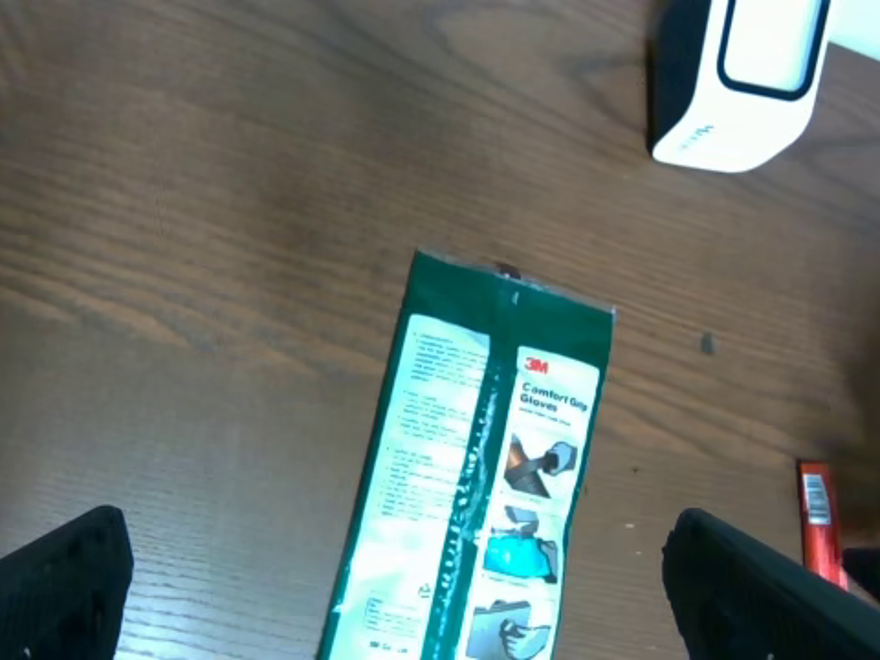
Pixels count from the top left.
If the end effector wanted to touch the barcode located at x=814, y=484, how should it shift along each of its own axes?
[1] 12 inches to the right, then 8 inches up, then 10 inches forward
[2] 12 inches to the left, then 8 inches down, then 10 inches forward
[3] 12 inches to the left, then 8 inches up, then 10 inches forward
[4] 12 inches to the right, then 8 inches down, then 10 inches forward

4

